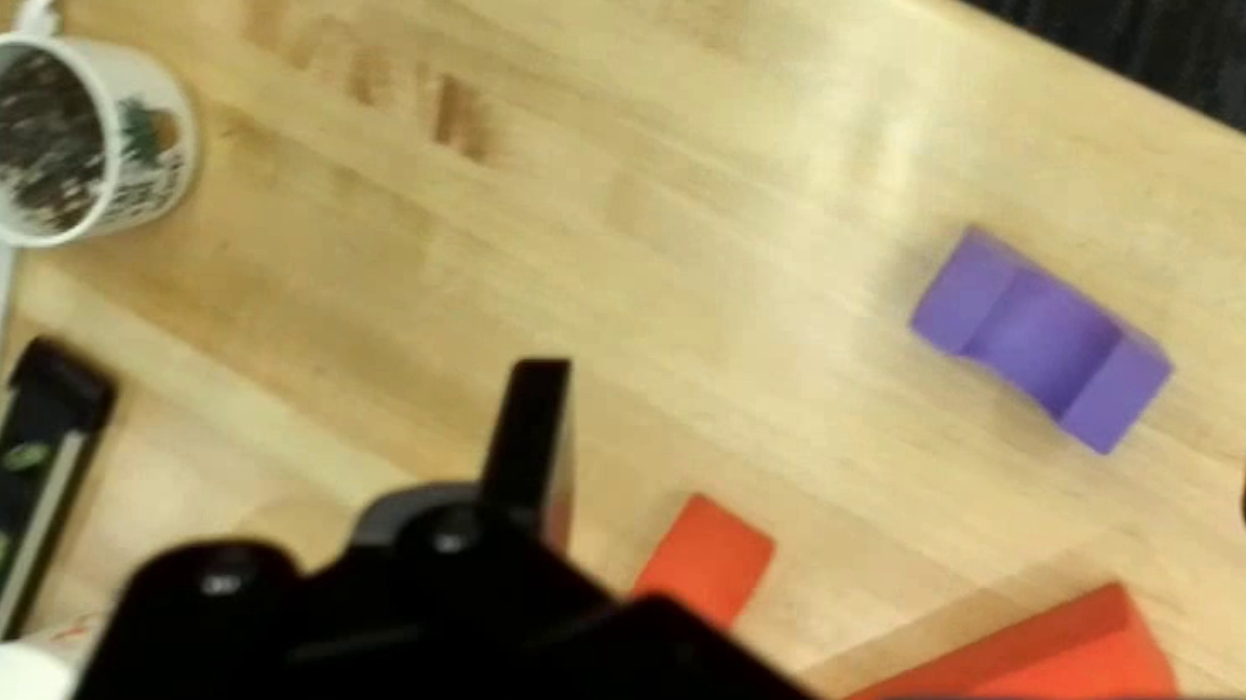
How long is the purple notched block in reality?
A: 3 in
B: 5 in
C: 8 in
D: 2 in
A: 3 in

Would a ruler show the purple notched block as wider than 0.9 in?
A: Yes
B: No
A: Yes

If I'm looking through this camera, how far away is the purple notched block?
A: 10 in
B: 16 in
B: 16 in

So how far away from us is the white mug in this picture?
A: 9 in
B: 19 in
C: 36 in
B: 19 in

